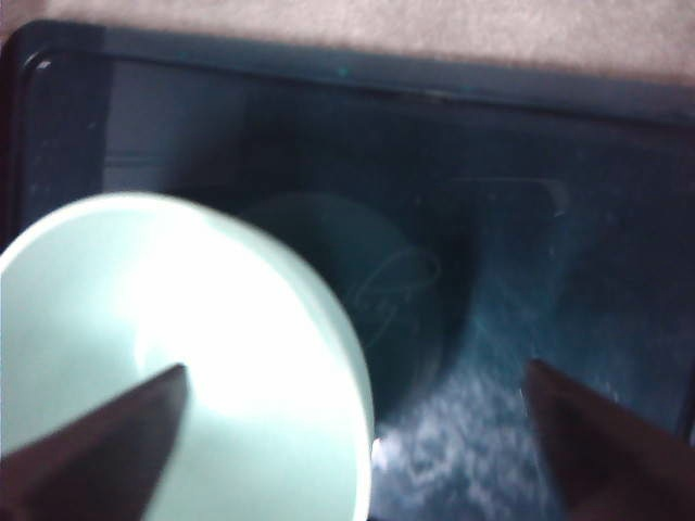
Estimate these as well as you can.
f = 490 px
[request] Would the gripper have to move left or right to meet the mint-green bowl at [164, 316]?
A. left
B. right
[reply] A
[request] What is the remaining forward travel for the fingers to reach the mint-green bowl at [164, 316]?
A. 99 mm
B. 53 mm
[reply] B
